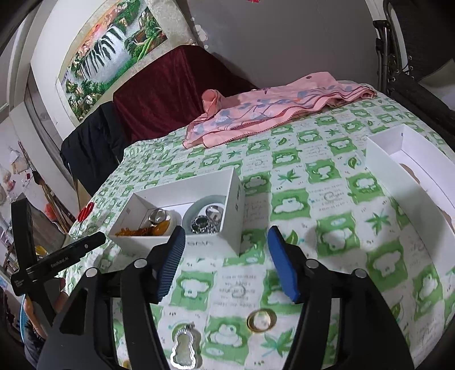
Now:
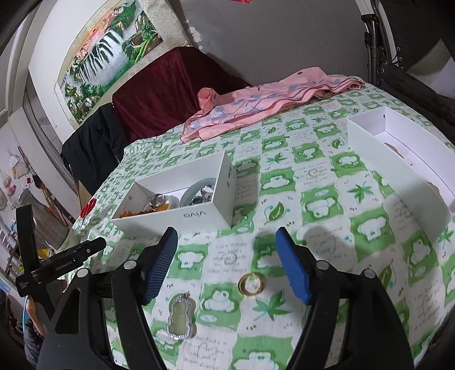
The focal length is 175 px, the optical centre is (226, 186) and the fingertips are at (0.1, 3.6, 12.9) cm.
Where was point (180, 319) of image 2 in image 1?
[185, 350]
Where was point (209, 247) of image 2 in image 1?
[215, 276]
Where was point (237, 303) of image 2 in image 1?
[244, 338]
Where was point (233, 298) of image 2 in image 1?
[241, 334]
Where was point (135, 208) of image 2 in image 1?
[133, 223]
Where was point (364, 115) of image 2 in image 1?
[383, 134]
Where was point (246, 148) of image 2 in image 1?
[255, 161]
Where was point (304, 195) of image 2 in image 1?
[319, 224]
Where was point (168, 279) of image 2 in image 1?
[170, 306]
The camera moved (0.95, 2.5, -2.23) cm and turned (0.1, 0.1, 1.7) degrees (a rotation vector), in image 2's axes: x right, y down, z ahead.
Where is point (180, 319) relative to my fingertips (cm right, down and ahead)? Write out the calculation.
Match in image 1: (185, 350)
Lens distortion: too large to triangulate
Estimated depth ≈ 12.5 cm
Right of the camera ≈ -4.3 cm
Down from the camera ≈ 12.4 cm
Offset = (right, down, depth) - fingertips = (-4.3, 12.4, 12.5) - (0.1, 3.6, 12.9) = (-4.4, 8.8, -0.4) cm
Between the fingers? no
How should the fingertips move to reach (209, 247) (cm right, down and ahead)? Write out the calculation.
Match in image 1: (215, 276)
Lens distortion: too large to triangulate
Estimated depth ≈ 18.0 cm
Right of the camera ≈ -1.8 cm
Down from the camera ≈ 6.5 cm
Offset = (right, down, depth) - fingertips = (-1.8, 6.5, 18.0) - (0.1, 3.6, 12.9) = (-1.9, 2.9, 5.1) cm
Between the fingers? no
